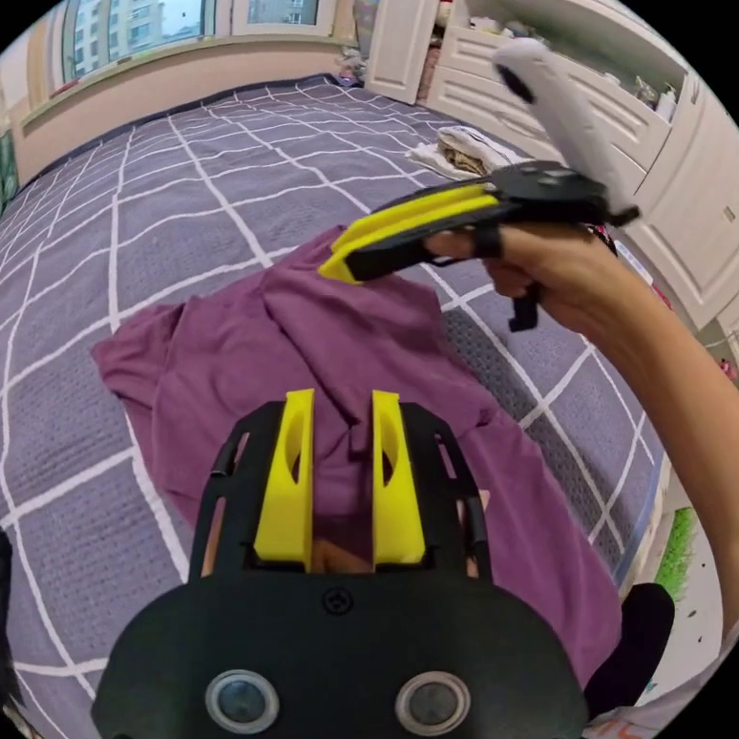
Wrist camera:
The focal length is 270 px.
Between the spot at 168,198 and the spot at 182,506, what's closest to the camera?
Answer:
The spot at 182,506, by the look of it.
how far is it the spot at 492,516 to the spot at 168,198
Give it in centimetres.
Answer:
Roughly 63 cm in a straight line.
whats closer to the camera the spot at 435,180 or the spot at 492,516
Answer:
The spot at 492,516 sits closer.
